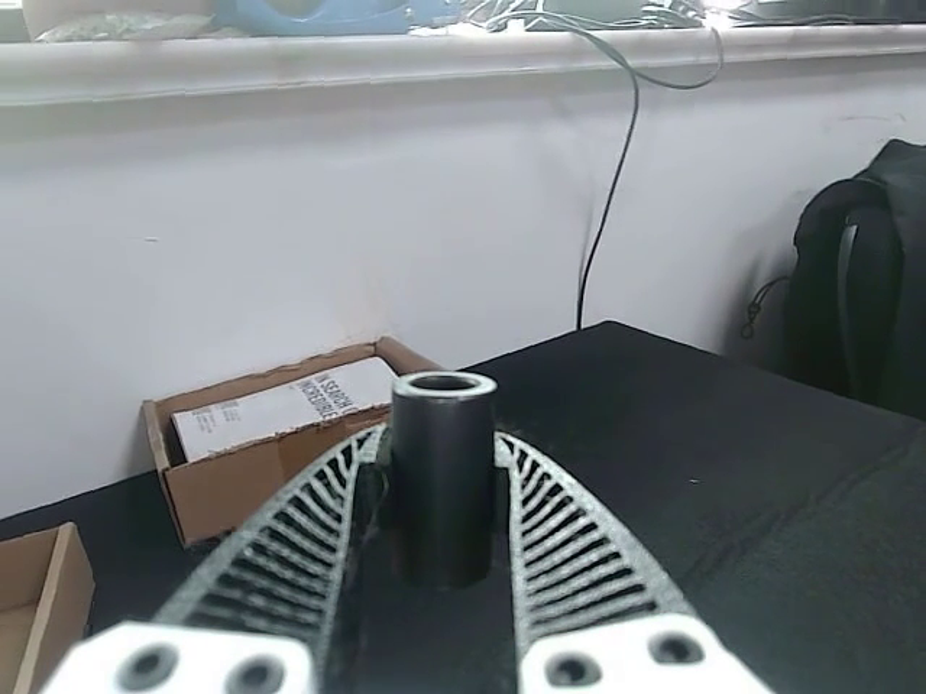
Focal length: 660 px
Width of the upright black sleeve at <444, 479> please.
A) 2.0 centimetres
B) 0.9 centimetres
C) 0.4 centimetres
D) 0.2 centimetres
A)
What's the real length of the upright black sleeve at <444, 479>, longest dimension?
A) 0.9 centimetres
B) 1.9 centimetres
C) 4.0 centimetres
C)
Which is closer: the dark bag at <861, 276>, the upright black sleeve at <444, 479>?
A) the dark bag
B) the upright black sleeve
B)
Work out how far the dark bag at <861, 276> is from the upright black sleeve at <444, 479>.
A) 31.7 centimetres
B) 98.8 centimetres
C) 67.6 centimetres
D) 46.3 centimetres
C)
